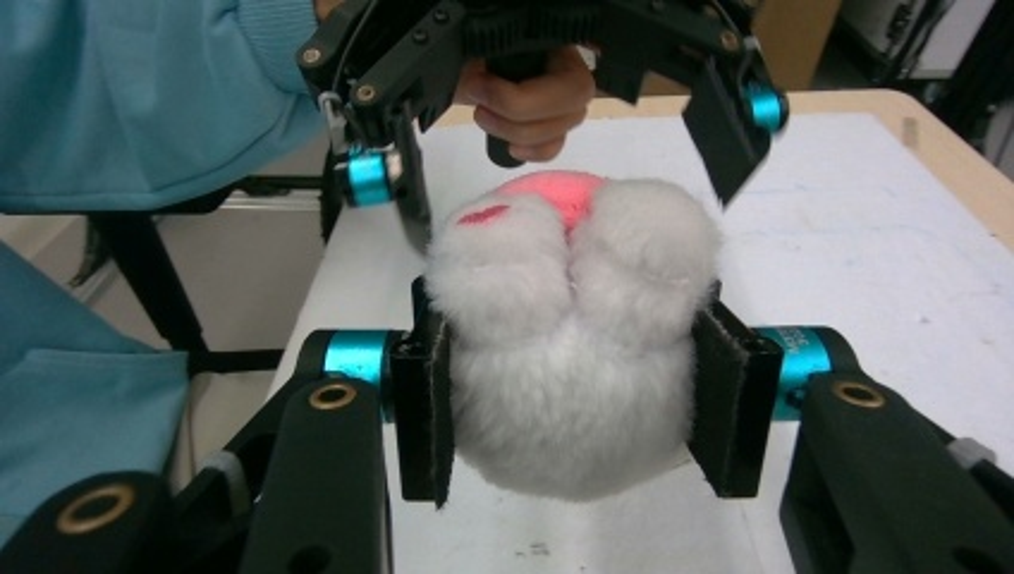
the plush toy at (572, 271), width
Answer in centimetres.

4.2 cm

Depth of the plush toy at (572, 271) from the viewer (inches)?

3.6 in

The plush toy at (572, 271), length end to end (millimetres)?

64 mm

